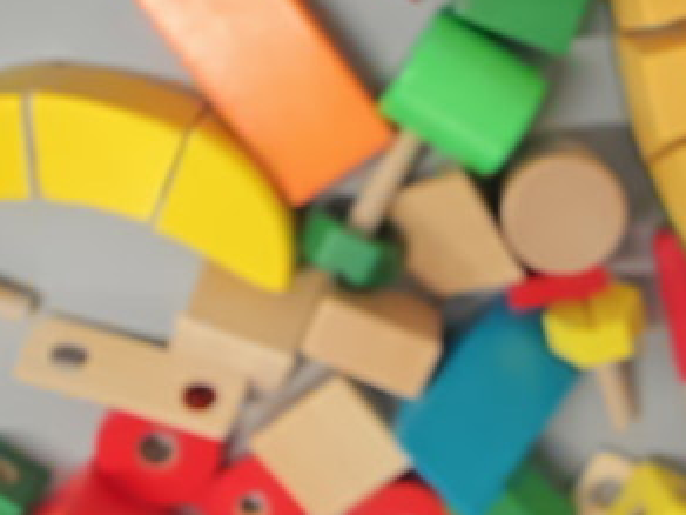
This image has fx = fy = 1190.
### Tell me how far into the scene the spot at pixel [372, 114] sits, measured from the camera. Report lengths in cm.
41.8

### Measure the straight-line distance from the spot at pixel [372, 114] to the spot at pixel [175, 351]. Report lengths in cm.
12.0

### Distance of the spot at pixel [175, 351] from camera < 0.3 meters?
No.

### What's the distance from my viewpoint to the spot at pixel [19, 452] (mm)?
489

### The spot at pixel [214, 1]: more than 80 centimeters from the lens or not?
No.

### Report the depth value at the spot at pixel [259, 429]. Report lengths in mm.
463

